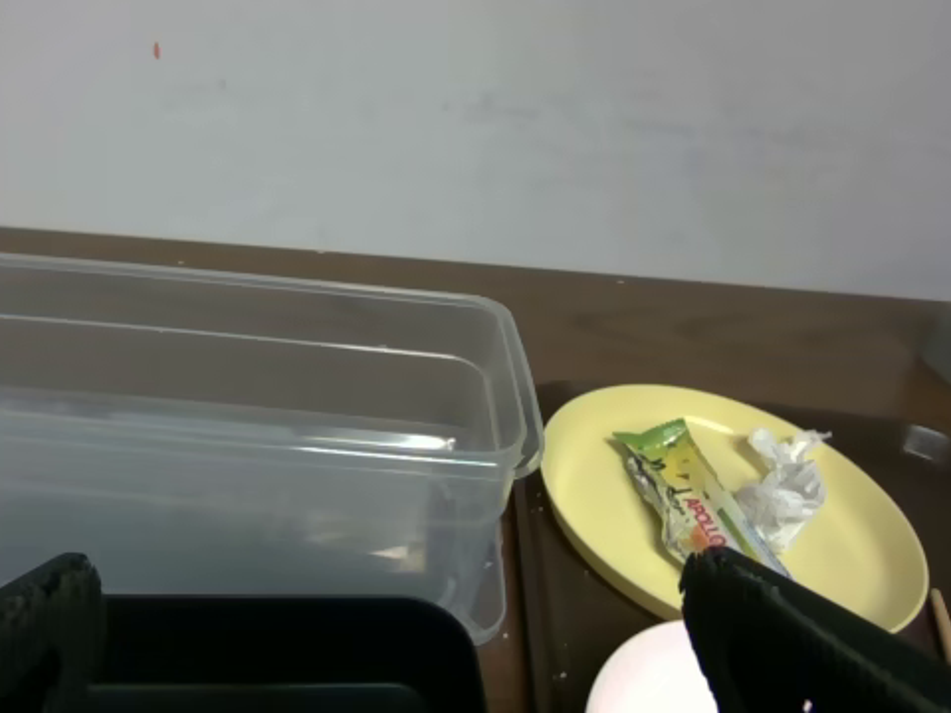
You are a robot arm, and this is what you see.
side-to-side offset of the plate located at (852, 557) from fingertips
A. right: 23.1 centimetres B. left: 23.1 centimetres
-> A
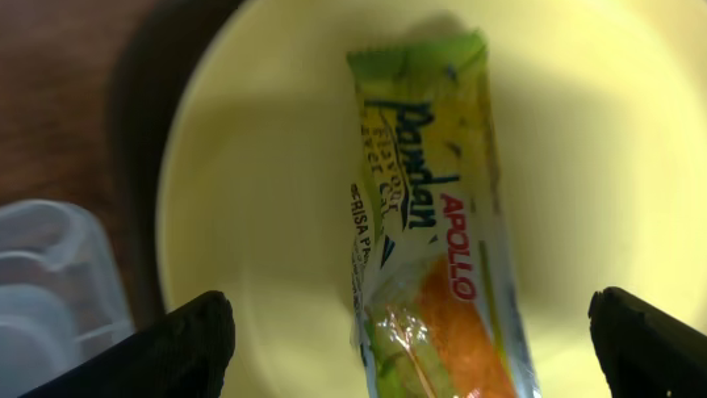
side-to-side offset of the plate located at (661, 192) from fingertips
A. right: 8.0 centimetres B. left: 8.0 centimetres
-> A
